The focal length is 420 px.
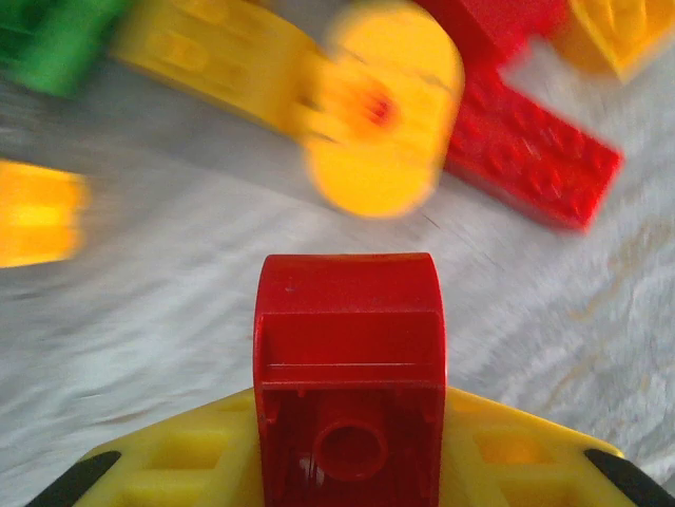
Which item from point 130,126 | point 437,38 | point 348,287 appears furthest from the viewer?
point 130,126

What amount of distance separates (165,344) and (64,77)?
3.84 inches

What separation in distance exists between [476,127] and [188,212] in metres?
0.105

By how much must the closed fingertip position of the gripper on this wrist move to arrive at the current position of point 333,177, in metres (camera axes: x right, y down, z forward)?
(-0.004, -0.058, 0.031)

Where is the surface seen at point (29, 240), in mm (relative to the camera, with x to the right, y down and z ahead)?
(-98, -4, 128)

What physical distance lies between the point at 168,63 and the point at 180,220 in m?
0.053

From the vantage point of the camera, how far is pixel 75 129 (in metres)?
0.147

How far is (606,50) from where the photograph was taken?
0.446ft

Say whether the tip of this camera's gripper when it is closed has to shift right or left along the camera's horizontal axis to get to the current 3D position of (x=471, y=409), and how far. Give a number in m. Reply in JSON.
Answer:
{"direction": "right", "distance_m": 0.023}

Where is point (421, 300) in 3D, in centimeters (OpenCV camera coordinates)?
(1.2, 0.7, 6.5)

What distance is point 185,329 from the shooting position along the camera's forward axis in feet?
0.509

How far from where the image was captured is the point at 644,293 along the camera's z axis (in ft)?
0.550

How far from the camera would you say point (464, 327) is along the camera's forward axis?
0.163 m

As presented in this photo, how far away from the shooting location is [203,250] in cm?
15.3

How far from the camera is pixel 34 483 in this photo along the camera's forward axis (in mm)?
155

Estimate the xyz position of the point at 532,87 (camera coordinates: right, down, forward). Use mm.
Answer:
(73, -64, 158)

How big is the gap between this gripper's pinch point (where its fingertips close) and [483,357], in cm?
9.0

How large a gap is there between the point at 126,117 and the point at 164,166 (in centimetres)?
2.2

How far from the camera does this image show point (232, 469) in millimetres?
60

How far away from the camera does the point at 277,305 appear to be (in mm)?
67

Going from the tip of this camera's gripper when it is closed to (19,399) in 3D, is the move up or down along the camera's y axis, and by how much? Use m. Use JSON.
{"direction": "down", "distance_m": 0.019}

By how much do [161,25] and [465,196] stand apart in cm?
11.9

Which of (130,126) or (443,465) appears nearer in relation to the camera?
(443,465)

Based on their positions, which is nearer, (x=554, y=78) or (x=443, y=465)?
(x=443, y=465)

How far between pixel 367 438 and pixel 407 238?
0.099 meters

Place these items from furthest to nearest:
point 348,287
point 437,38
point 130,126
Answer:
point 130,126 → point 437,38 → point 348,287

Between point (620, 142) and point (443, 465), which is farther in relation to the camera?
point (620, 142)
